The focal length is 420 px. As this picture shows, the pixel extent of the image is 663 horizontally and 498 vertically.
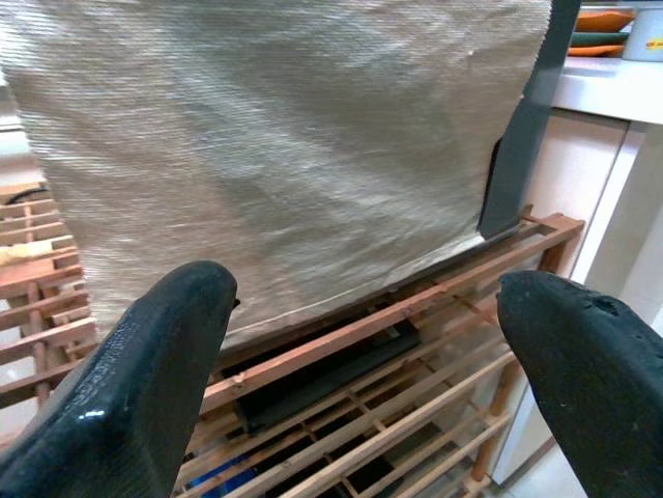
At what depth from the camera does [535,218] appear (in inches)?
19.98

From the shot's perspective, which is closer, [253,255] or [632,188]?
[253,255]

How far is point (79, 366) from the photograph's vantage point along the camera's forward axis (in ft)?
0.199

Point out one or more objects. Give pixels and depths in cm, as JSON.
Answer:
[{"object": "cloth", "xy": [281, 136], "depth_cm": 23.5}]

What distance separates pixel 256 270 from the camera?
26.6 centimetres

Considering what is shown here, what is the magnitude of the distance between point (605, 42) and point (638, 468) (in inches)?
35.82

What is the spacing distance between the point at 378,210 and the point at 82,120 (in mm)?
189

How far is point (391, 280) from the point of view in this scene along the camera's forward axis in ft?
1.133

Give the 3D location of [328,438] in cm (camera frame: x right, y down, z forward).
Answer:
(0.0, 20.7, 44.2)

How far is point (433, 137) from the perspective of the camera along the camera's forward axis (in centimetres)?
30.1

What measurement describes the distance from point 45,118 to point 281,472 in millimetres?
366

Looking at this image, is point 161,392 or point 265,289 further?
point 265,289

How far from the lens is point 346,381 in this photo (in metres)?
0.491

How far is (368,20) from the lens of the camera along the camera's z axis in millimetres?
230

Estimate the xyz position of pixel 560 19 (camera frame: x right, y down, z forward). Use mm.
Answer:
(186, -180, 331)

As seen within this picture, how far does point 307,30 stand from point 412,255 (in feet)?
0.645

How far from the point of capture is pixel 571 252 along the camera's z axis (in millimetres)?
526
